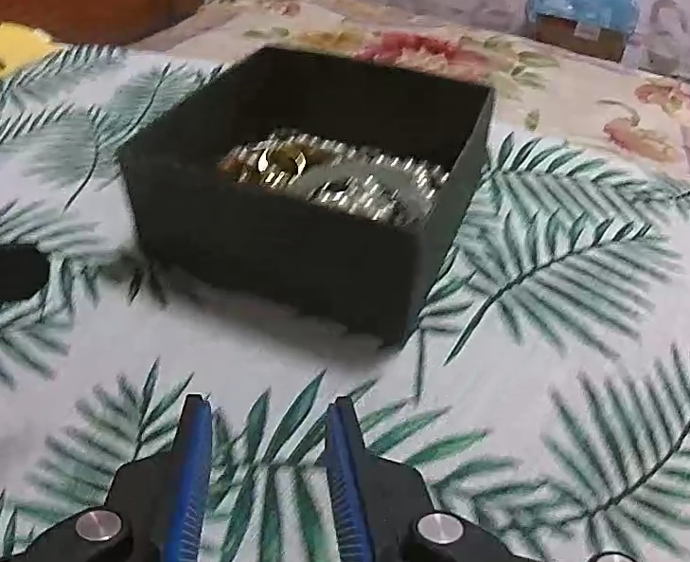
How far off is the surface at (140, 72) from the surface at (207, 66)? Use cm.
Looks like 5.4 cm.

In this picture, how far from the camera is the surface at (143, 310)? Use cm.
Close to 23.1 cm.

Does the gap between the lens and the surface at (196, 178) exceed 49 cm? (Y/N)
N

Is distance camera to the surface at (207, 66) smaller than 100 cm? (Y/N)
Y

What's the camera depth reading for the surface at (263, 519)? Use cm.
Around 16.9 cm.

